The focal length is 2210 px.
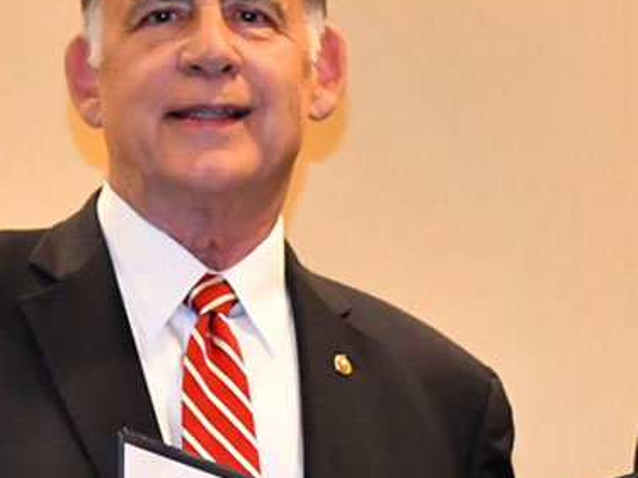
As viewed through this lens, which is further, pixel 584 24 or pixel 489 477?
pixel 584 24

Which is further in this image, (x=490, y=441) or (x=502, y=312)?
(x=502, y=312)

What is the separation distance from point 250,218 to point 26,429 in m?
0.53

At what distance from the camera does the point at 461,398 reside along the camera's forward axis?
3.39 metres

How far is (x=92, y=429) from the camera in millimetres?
2923

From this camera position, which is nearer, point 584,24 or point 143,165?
point 143,165

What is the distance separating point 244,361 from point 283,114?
14.9 inches

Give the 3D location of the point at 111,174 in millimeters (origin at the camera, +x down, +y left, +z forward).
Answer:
(-96, 309, 3323)

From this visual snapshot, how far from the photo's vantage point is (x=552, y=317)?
4308 millimetres

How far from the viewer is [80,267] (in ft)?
10.2

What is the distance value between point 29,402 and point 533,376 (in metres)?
1.55

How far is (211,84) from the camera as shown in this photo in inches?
126

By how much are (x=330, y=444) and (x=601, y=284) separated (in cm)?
137

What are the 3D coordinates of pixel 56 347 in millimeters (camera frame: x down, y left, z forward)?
(148, 354, 3004)

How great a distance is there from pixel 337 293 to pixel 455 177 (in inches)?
38.8

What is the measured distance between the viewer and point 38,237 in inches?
126

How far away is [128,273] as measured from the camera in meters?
3.16

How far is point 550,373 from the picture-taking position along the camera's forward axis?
429 centimetres

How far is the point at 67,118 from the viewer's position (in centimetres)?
426

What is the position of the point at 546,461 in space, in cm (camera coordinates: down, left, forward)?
(43, -44, 428)

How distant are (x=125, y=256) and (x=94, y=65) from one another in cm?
35
